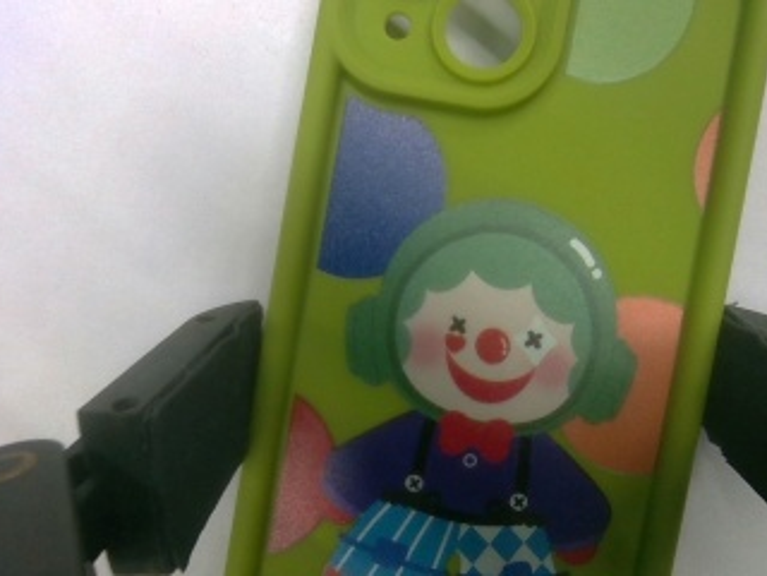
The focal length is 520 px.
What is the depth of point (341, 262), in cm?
8.1
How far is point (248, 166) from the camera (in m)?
0.099
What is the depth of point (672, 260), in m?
0.079
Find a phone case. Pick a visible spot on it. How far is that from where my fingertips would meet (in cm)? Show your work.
Where the fingertips would meet: pixel (471, 328), depth ≈ 11.2 cm
Phone case: pixel (514, 200), depth ≈ 7.9 cm
Forward = object depth - fingertip depth = 7.9 - 11.2 = -3.3 cm
Right of the fingertips ≈ 0.4 cm
Down from the fingertips ≈ -2.2 cm
Straight-line distance = sqrt(forward^2 + right^2 + down^2) = sqrt((-3.3)^2 + 0.4^2 + (-2.2)^2) = 4.0 cm
